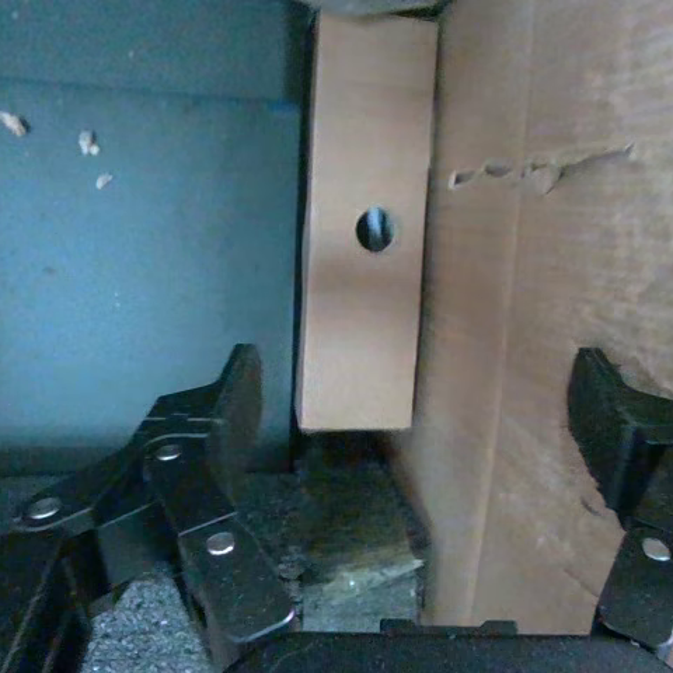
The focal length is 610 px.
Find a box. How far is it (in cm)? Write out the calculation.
Location: (366, 239)
Endpoints: (306, 221), (422, 228)
Size in the image = √((422 - 306)² + (228 - 221)²) = 116 px
Real size ≈ 4.7 cm
Depth = focal length × real size / size in the image = 610 × 4.7 / 116 = 24.7 cm
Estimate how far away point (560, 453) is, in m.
0.169
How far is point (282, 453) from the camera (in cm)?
30.6
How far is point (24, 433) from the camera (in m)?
0.280
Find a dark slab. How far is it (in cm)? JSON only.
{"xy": [93, 268], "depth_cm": 26.8}
